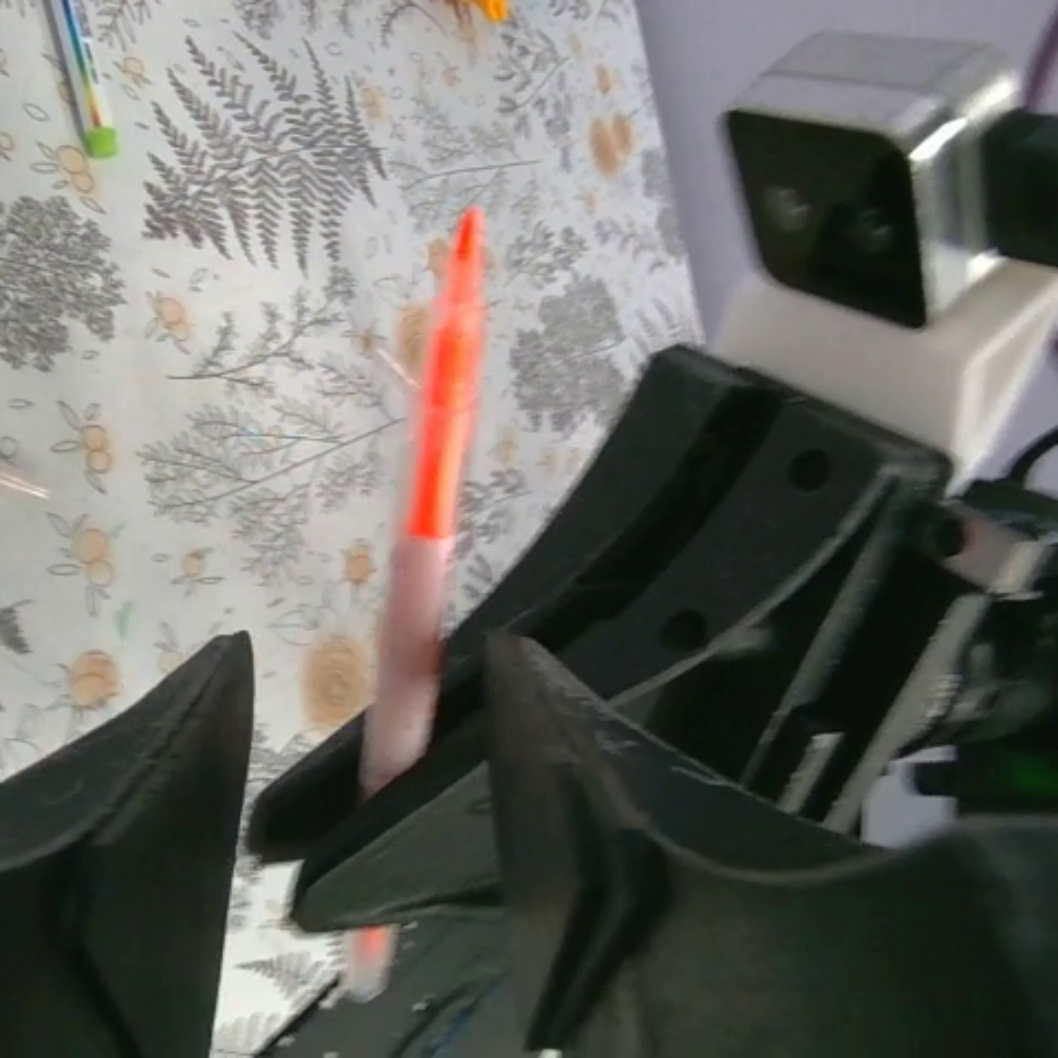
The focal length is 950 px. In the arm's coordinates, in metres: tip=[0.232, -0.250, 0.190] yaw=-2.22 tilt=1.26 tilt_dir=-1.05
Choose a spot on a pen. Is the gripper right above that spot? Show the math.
Pen: at (395, 732)
Going straight down, the gripper lands at: (376, 658)
Offset right in the picture ≈ 0.008 m
Offset up in the picture ≈ -0.012 m
Picture right, in the arm's axes = (cos(yaw), sin(yaw)) = (cos(-2.22), sin(-2.22)) = (-0.605, -0.797)
Picture up, in the arm's axes = (-sin(yaw), cos(yaw)) = (0.797, -0.605)
Move = offset right × picture right + offset up × picture up = 0.008 × (-0.605, -0.797) + (-0.012) × (0.797, -0.605) = (-0.014, 0.001) m
Target = tip + move = (0.232, -0.250) + (-0.014, 0.001) = (0.218, -0.249) m
Length of the move = √((-0.014)² + 0.001²) = 0.014 m
Lined up (within 0.02 m)? 0.014 < 0.02, so yes
